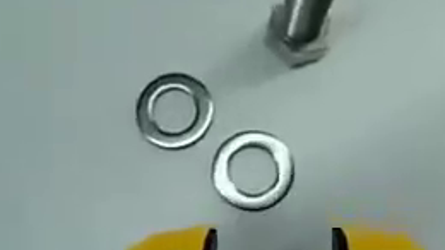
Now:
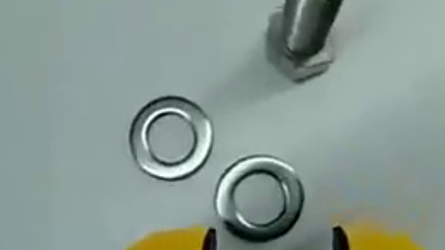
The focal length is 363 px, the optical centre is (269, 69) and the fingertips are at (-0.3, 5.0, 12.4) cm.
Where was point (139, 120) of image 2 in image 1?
[145, 94]
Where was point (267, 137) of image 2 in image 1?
[264, 115]
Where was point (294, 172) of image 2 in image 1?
[287, 150]
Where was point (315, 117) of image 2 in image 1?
[310, 102]
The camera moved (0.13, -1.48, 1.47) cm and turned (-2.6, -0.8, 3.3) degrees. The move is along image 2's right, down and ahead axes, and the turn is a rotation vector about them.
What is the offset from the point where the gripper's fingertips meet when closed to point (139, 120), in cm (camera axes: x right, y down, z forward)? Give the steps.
Same point in image 1: (145, 94)
Lens distortion: small
Corrected for the turn = (145, 94) rotated by (2.6, 0.8, -3.3) degrees = (152, 84)
Disparity in y = 84 − 120 = -36 px
Pixels from centre = 84 − 69 = 15 px
Depth = (focal length × move down − pixels from centre × move ahead) ÷ disparity = (363 × (-1.48) − 15 × 1.47) ÷ (-36) = (-537.24 − 22.05) ÷ (-36) = -559.29 ÷ (-36) = 15.5 cm
Right of the camera ≈ -5.8 cm
Down from the camera ≈ 2.3 cm
From the fingertips = (right, down, depth) − fingertips = (-5.8, 2.3, 15.5) − (-0.3, 5.0, 12.4) = (-5.5, -2.7, 3.1) cm
If I closed now, would that point be between the fingertips? no
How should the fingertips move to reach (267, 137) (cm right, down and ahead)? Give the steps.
Same point in image 1: (264, 115)
Lens distortion: small
Corrected for the turn = (264, 115) rotated by (2.6, 0.8, -3.3) degrees = (271, 98)
Disparity in y = 98 − 137 = -39 px
Pixels from centre = 98 − 69 = 29 px
Depth = (focal length × move down − pixels from centre × move ahead) ÷ disparity = (363 × (-1.48) − 29 × 1.47) ÷ (-39) = (-537.24 − 42.63) ÷ (-39) = -579.87 ÷ (-39) = 14.9 cm
Right of the camera = (x − centre x) × depth ÷ focal length = (267 − 269) × 14.9 ÷ 363 = -0.1 cm
Down from the camera = (y − centre y) × depth ÷ focal length = (137 − 69) × 14.9 ÷ 363 = 2.8 cm
From the fingertips = (right, down, depth) − fingertips = (-0.1, 2.8, 14.9) − (-0.3, 5.0, 12.4) = (0.2, -2.2, 2.5) cm
If I closed now, would that point be between the fingertips? no
